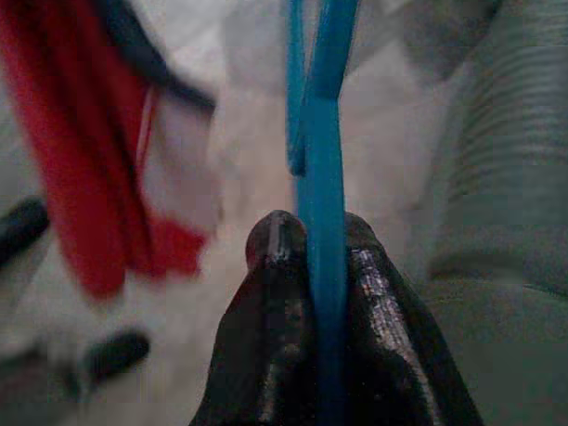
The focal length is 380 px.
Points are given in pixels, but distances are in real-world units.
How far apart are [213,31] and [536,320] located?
80.1cm

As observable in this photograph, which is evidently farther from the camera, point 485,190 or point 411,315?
point 485,190

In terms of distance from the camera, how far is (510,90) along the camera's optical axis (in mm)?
468

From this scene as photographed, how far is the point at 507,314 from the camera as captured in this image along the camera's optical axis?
1.174 ft

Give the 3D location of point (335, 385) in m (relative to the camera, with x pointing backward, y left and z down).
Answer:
(-0.063, -0.009, 0.029)

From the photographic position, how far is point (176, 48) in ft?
2.641

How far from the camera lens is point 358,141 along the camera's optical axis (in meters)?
0.812

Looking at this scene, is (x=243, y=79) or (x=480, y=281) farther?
(x=243, y=79)

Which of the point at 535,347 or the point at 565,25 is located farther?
the point at 565,25

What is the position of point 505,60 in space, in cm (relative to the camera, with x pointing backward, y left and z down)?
(-49.7, -29.8, -20.5)

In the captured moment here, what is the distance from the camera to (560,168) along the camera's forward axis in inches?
15.57

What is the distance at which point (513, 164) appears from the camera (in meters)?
0.419

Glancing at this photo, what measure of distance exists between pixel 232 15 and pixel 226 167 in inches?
14.83

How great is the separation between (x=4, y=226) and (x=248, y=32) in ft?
2.024

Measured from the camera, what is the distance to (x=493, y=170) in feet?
1.428

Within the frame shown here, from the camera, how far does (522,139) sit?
1.399ft

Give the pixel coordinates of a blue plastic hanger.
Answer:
(321, 126)

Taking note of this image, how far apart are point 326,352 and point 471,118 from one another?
1.769 feet
